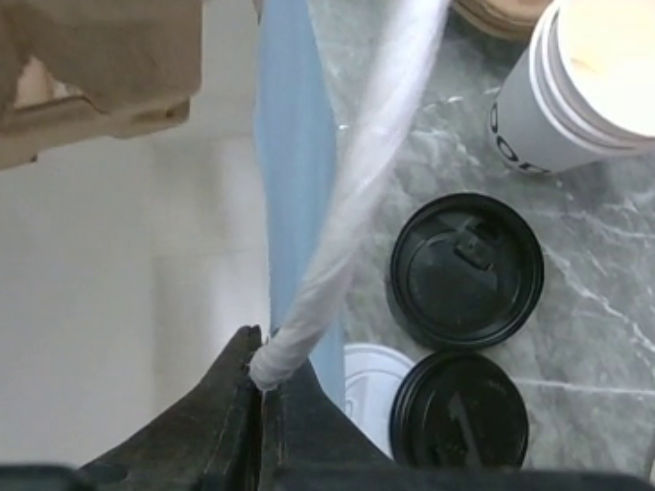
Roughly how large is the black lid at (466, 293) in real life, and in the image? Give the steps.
Physical size ~ 9.2 cm
Edges: (466, 194), (466, 348)
Apparent size = 348 - 194 = 154 px
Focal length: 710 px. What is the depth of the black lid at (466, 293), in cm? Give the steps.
Depth = focal length * physical size / apparent size = 710 * 9.2 / 154 = 42.4 cm
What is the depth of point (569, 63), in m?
0.301
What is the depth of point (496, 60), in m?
0.450
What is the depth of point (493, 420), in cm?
40.4
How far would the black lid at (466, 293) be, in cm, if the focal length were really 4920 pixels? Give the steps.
Depth = focal length * physical size / apparent size = 4920 * 9.2 / 154 = 293.9 cm
